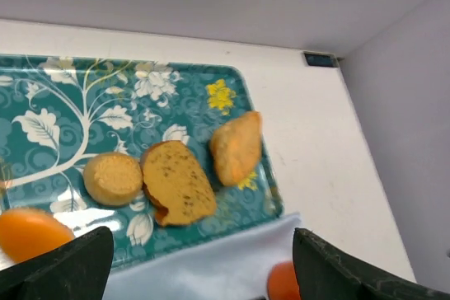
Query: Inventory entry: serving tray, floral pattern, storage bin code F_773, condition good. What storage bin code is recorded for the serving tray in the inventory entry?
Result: The storage bin code recorded for the serving tray is F_773.
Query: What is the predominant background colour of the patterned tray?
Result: Teal green
Query: How far in front of the end effector tip, along its axis, is the slice at pixel (175, 183)? I need it in cm.
Result: The along-axis distance from the fingertips to the slice at pixel (175, 183) works out to 19.6 centimeters.
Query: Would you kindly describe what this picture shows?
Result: The picture shows a teal tray with a leaf and flower pattern on a white surface, holding a round biscuit-like item, a brown slice, a golden pastry-like item and an orange object, with a pale cloth and dark gripper fingers in the foreground.
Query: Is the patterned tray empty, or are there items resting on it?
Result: The tray has several items resting on it.
